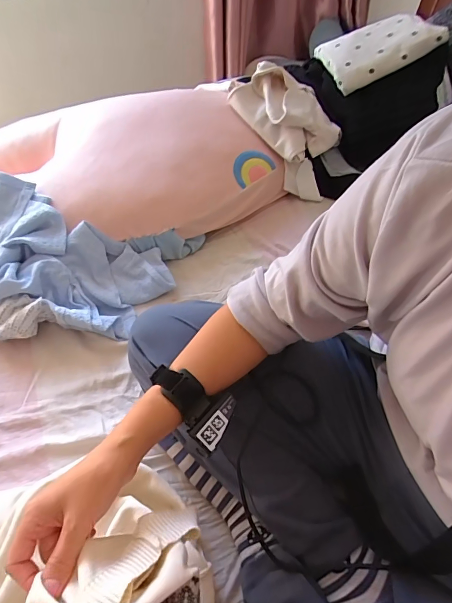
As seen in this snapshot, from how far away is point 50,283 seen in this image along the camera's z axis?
2.065 feet

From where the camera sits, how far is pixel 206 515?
495 mm

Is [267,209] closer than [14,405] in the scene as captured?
No

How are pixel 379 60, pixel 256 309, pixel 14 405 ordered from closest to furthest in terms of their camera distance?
pixel 256 309 → pixel 14 405 → pixel 379 60

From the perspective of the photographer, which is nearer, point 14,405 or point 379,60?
point 14,405

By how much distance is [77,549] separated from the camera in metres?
0.314

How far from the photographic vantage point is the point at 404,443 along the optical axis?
1.288 ft

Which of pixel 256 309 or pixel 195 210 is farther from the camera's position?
pixel 195 210

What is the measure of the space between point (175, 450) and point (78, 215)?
0.455 m

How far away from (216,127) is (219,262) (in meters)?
0.306

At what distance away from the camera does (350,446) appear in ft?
1.543

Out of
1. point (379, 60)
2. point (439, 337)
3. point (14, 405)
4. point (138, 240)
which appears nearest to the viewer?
point (439, 337)

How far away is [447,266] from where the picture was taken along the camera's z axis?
0.242 metres

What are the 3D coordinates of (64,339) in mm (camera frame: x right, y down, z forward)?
(-280, 67, 642)

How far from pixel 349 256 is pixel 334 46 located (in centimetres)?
77.8

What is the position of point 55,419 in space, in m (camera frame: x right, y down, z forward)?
(-0.255, 0.176, 0.552)

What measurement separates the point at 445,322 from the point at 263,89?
2.398 feet

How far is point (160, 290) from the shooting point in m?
0.692

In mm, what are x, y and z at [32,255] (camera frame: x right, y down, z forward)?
(-339, -80, 648)

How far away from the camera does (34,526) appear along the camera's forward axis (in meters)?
0.315

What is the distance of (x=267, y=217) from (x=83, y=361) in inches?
19.60

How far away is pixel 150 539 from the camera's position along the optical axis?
1.053ft

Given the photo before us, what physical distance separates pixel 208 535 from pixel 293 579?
0.118m
